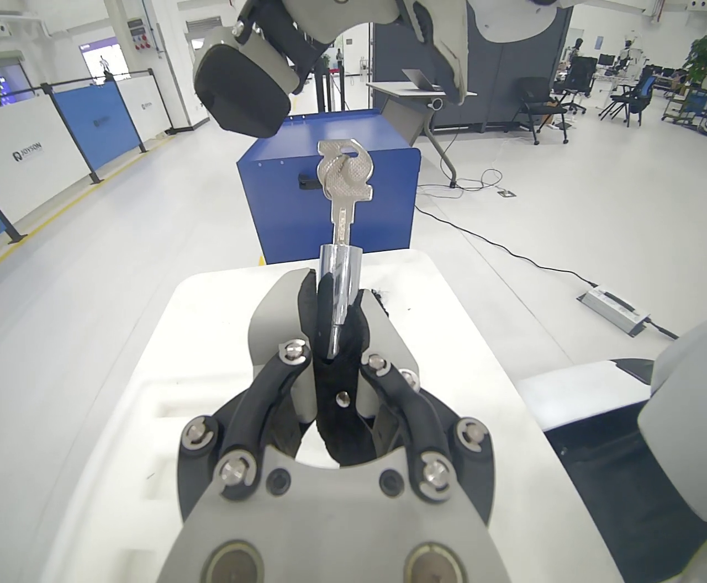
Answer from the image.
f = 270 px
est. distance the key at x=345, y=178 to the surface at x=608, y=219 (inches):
107.8
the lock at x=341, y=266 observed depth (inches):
4.6
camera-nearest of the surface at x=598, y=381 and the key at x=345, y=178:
key at x=345, y=178
